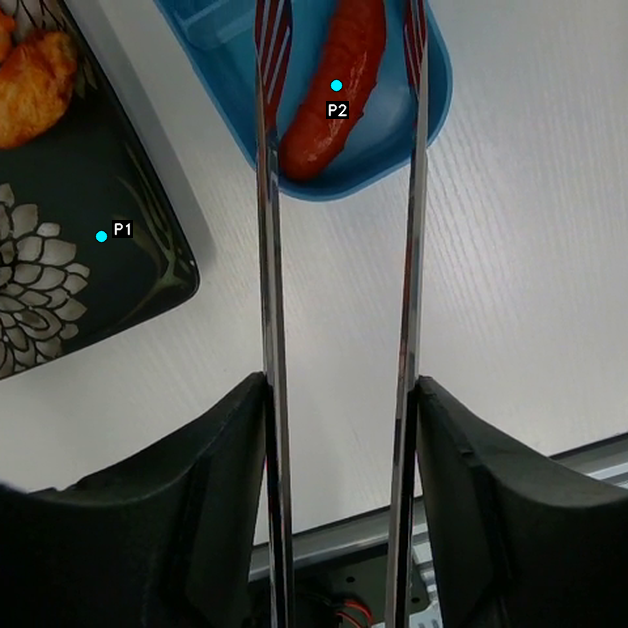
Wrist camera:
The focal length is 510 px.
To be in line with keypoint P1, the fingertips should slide 14 cm left.
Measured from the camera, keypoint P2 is 24 cm away.
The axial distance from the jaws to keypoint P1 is 13 cm.
